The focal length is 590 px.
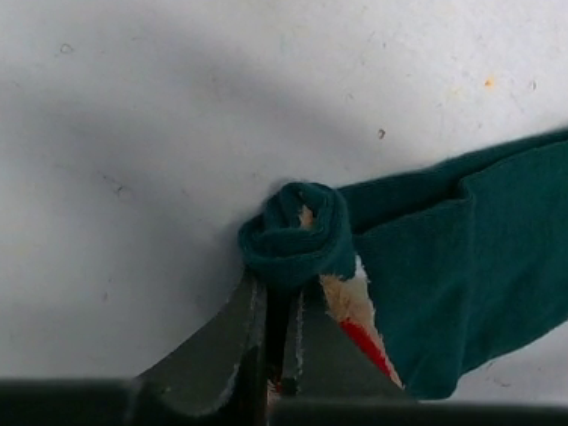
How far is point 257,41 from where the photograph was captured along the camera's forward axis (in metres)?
0.14

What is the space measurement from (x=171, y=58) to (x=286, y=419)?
114mm

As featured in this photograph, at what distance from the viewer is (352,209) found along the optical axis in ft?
0.57

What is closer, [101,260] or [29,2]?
[29,2]

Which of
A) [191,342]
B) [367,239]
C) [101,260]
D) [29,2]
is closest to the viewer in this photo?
[191,342]

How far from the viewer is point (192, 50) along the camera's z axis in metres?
0.14

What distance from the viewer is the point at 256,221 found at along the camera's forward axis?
0.16m

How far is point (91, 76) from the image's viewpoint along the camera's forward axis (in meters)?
0.13

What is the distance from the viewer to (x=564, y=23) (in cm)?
19.3

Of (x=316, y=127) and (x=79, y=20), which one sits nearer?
(x=79, y=20)

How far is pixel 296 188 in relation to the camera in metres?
0.16

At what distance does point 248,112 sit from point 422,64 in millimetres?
57

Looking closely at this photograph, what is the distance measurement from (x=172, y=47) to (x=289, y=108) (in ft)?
0.11

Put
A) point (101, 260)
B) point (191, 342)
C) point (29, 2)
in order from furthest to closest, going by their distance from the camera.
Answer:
point (101, 260) → point (29, 2) → point (191, 342)

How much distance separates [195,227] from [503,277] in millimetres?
126

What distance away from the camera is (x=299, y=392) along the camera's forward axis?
75 millimetres

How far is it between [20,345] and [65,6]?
0.256 feet

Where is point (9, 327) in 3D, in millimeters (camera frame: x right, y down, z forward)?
(-63, 26, 139)

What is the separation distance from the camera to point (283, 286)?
0.13m

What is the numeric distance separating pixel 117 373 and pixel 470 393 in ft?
0.49

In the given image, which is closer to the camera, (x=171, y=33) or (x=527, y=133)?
(x=171, y=33)

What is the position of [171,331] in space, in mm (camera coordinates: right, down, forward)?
(-30, 32, 160)

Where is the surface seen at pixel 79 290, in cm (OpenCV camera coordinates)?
(-4.9, 1.9, 14.4)
